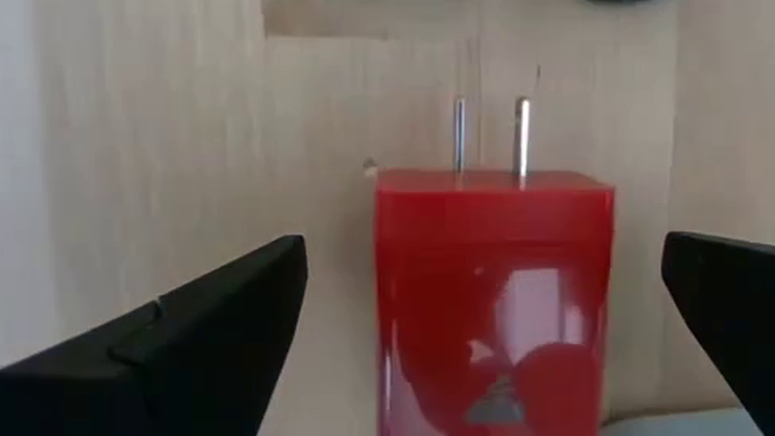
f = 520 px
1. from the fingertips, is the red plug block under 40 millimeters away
Yes
